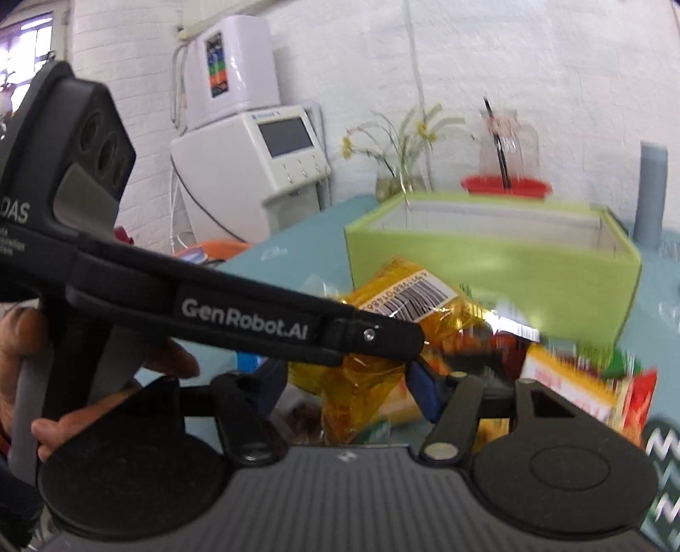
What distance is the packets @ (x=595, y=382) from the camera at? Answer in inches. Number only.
5.5
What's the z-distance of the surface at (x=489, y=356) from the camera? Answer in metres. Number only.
0.196
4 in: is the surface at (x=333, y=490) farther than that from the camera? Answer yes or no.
no
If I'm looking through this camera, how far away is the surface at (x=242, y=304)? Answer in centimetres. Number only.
8.0
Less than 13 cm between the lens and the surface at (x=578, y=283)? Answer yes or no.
no
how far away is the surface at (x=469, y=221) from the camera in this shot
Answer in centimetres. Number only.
39.5
